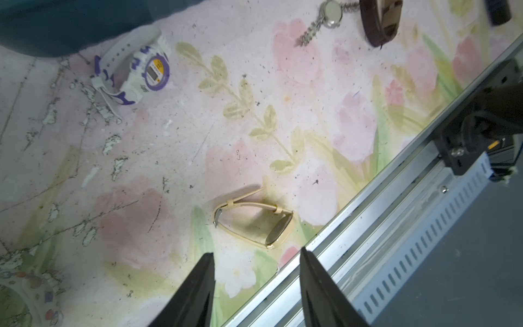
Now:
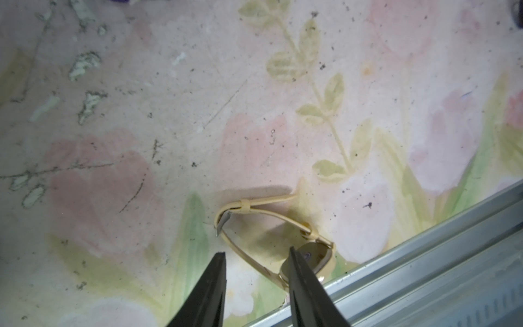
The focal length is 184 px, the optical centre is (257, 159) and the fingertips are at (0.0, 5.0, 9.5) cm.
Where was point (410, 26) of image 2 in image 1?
[305, 65]
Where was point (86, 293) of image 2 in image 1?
[134, 298]
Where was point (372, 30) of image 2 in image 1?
[282, 74]
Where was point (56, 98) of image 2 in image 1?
[96, 168]
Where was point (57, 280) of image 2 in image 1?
[112, 294]
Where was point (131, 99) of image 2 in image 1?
[143, 156]
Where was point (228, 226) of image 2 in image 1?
[222, 220]
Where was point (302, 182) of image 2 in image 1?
[266, 179]
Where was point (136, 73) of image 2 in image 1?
[144, 139]
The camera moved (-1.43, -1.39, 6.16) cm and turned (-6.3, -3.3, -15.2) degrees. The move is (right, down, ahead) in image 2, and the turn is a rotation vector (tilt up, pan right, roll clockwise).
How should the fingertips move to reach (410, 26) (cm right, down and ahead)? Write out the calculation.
Same point in image 1: (305, 65)
Lens distortion: small
With the camera's turn undone = (305, 65) rotated by (6.3, 3.3, 15.2) degrees = (348, 55)
Disparity in x = 348 - 410 = -62 px
Pixels from centre = 348 - 257 = 91 px
Depth = (focal length * move right - pixels from centre * move ahead) / disparity = (184 * (-1.43) - 91 * 6.16) / (-62) = (-263.12 - 560.56) / (-62) = -823.68 / (-62) = 13.3 cm
Right of the camera ~ 11.1 cm
Down from the camera ~ -9.0 cm
Offset = (right, down, depth) - fingertips = (11.1, -9.0, 13.3) - (0.0, 5.0, 9.5) = (11.1, -14.0, 3.8) cm
If I closed now, would that point be between the fingertips? no
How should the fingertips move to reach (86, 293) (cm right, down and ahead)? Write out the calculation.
Same point in image 1: (134, 298)
Lens distortion: small
With the camera's turn undone = (134, 298) rotated by (6.3, 3.3, 15.2) degrees = (129, 233)
Disparity in y = 233 - 293 = -60 px
Pixels from centre = 233 - 159 = 74 px
Depth = (focal length * move down - pixels from centre * move ahead) / disparity = (184 * (-1.39) - 74 * 6.16) / (-60) = (-255.76 - 455.84) / (-60) = -711.6 / (-60) = 11.9 cm
Right of the camera ~ -11.1 cm
Down from the camera ~ 8.2 cm
Offset = (right, down, depth) - fingertips = (-11.1, 8.2, 11.9) - (0.0, 5.0, 9.5) = (-11.1, 3.2, 2.4) cm
If I closed now, would that point be between the fingertips? no
